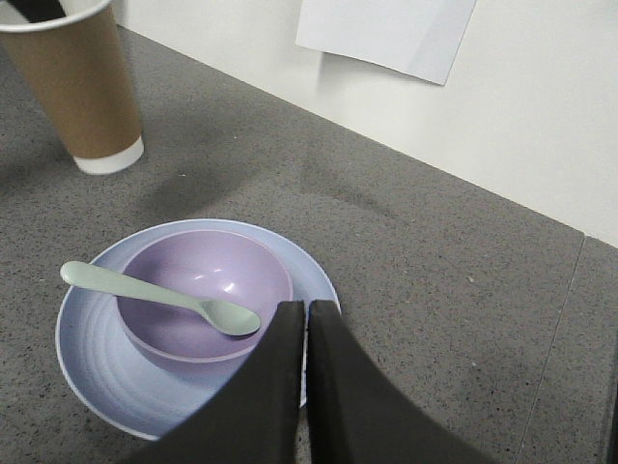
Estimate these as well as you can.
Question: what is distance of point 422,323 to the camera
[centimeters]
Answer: 45.1

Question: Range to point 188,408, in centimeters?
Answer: 34.6

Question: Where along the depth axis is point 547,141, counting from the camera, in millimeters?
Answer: 576

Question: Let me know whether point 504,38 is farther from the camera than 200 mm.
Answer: yes

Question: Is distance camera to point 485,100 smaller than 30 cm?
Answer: no

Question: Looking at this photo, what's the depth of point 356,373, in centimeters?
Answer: 8.4

